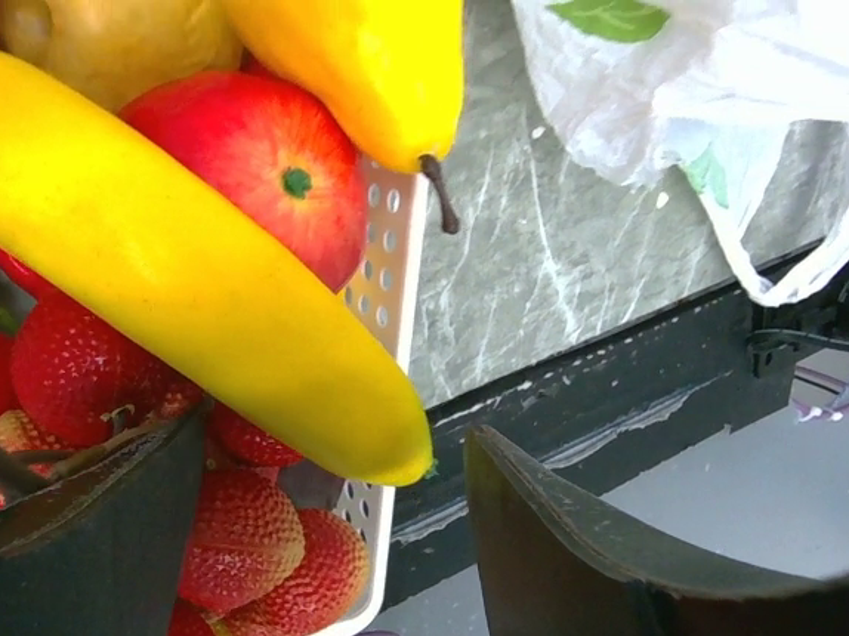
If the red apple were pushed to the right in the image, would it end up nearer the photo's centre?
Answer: Yes.
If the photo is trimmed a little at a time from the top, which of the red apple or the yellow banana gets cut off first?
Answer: The red apple.
